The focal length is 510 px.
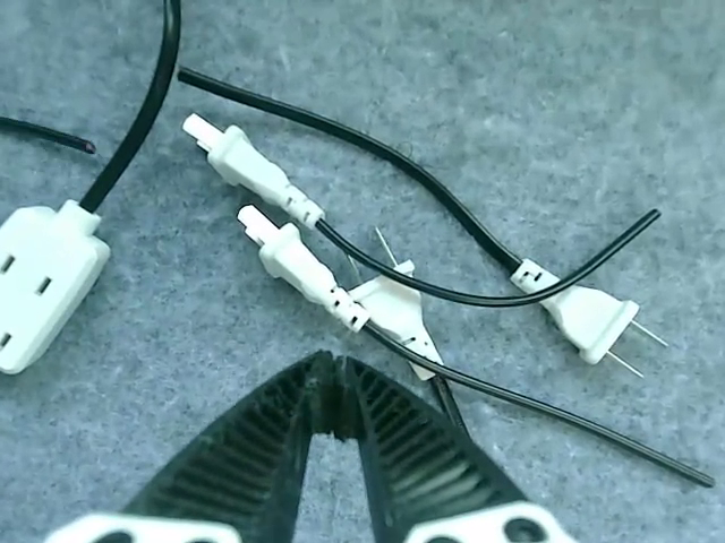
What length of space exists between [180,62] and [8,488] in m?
0.161

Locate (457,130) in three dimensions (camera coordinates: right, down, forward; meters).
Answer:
(0.028, -0.049, 0.177)

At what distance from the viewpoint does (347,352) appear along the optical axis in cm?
17.6

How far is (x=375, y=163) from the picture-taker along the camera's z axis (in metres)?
0.177

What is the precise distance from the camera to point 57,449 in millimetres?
178

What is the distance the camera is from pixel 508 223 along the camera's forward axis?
17.6 cm

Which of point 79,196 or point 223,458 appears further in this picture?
point 79,196

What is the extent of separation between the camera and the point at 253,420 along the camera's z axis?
0.100 meters

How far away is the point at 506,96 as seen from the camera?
177 millimetres

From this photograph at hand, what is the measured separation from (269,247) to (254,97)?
5.5 cm

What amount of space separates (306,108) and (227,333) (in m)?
0.083

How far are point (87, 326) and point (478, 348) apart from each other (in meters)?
0.136

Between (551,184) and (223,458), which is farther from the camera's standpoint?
(551,184)

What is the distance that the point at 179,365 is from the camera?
0.584ft

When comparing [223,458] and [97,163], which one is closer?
[223,458]

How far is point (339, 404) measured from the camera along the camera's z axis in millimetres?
116

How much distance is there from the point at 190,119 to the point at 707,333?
0.186 metres

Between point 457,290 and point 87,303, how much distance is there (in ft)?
0.421

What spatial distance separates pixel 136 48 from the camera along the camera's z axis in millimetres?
180

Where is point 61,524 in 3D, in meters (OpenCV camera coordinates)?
(-0.110, 0.088, 0.177)

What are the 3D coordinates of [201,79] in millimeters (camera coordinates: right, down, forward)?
(-59, -65, 172)
